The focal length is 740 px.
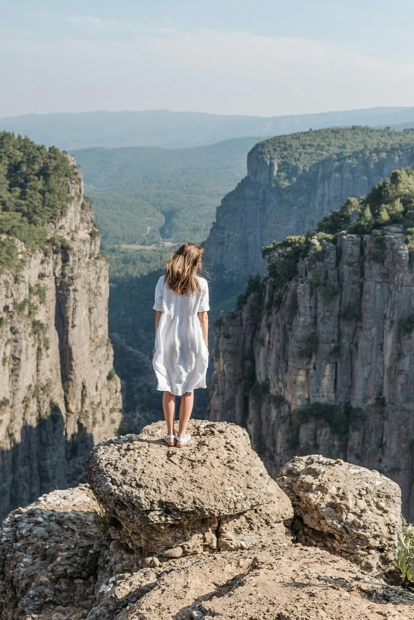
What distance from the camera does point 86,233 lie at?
7475cm

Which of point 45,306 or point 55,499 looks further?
point 45,306

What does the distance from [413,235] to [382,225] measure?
3.12m

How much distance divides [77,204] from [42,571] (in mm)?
69772

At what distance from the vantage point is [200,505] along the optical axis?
6.93 meters

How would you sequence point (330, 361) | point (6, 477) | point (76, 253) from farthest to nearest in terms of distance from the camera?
point (76, 253) > point (6, 477) > point (330, 361)

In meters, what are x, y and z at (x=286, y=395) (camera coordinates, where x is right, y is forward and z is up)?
(4.92, 45.36, -5.29)

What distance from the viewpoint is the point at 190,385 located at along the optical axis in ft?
24.9

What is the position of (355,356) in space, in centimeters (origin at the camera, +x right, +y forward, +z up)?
(881, 4399, -282)

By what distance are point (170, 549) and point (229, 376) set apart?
44777mm

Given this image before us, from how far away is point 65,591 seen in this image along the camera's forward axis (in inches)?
301

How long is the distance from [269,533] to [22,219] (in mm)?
63240

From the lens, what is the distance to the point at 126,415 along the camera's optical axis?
76995 millimetres

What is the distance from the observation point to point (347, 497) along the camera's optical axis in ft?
24.9

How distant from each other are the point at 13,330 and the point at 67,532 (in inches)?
2104

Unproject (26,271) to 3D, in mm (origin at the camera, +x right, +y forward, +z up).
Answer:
(-15466, 63148, 3232)

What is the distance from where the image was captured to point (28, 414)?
62507 mm

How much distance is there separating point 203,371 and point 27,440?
5725 centimetres

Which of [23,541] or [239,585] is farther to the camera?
[23,541]

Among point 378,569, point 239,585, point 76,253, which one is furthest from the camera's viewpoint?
point 76,253

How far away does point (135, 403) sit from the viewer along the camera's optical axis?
260 ft

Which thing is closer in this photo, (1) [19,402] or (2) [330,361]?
(2) [330,361]

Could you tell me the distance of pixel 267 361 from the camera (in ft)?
158
